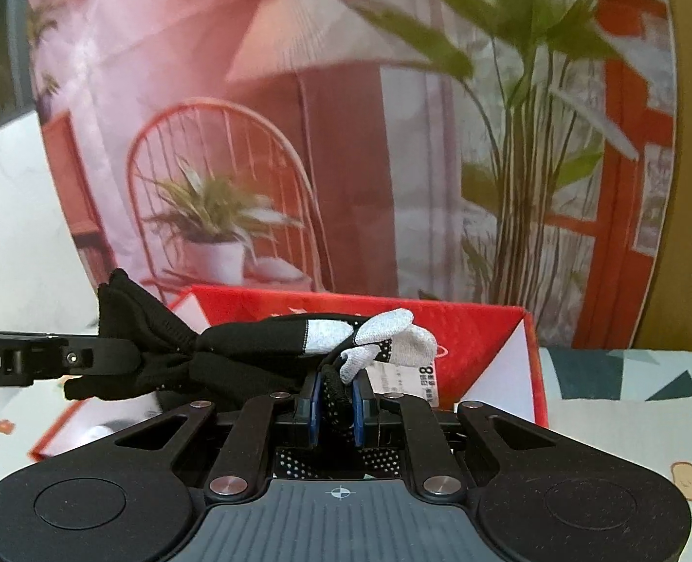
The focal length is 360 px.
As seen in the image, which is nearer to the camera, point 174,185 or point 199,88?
point 199,88

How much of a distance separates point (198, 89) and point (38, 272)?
913 mm

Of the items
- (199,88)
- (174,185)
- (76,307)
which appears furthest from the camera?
(76,307)

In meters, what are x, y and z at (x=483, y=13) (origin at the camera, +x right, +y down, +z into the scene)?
(0.168, -0.325, 0.329)

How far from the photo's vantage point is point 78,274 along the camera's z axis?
3.016 ft

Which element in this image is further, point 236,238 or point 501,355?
point 236,238

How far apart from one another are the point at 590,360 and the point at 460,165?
30.2 centimetres

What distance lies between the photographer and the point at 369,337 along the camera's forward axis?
4.54 inches

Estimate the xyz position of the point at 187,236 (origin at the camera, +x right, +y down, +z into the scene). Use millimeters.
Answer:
(-309, -89, 661)

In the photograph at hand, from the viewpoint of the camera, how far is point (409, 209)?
502 mm

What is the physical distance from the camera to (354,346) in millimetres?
117

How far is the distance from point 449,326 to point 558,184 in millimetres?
286

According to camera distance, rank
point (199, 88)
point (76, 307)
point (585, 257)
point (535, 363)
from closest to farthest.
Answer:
1. point (535, 363)
2. point (585, 257)
3. point (199, 88)
4. point (76, 307)

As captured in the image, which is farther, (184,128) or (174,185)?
(174,185)

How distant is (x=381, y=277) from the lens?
572mm

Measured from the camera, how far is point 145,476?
5.2cm

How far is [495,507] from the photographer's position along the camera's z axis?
0.156ft

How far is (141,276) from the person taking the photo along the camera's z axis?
0.772 metres

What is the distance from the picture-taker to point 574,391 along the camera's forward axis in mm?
331

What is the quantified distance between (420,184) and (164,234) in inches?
20.31

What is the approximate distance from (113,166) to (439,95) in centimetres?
64.6

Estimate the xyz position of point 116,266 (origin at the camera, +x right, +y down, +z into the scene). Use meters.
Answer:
(-0.576, -0.041, 0.789)

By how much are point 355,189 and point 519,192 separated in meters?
0.229
